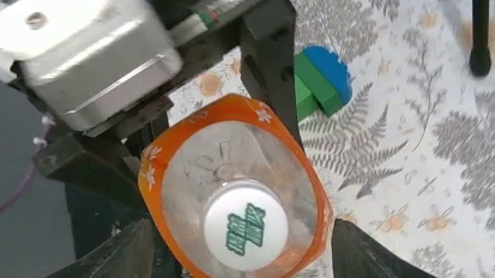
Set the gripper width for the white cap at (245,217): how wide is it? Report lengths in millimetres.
Around 30 mm.
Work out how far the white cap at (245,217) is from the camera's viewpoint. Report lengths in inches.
Around 6.3 in.
